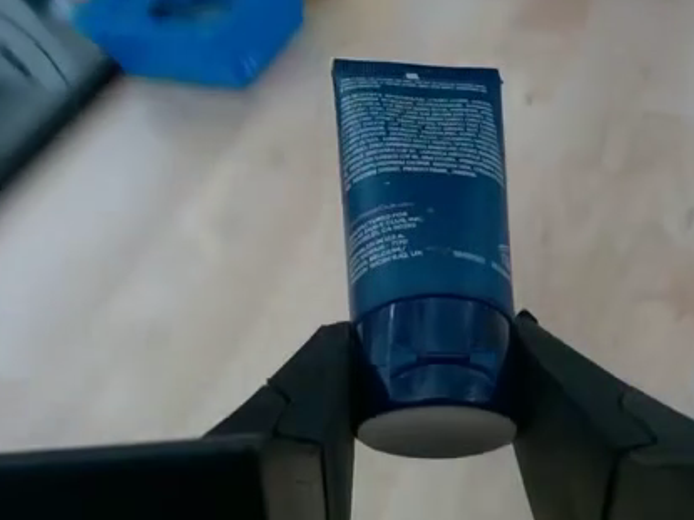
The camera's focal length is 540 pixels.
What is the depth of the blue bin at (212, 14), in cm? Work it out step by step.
Actual size ≈ 16.8 cm
Opposite edges: (77, 13), (301, 16)
Size in the image = √((301 - 77)² + (16 - 13)²) = 224 px
Distance = focal length × actual size / size in the image = 540 × 16.8 / 224 = 40.5 cm
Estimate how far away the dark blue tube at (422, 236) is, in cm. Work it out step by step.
Actual size ≈ 2.9 cm
Opposite edges: (347, 241), (507, 232)
Size in the image = √((507 - 347)² + (241 - 232)²) = 160 px
Distance = focal length × actual size / size in the image = 540 × 2.9 / 160 = 9.8 cm
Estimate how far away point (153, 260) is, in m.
0.310
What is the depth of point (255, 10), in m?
0.368
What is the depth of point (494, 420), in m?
0.086
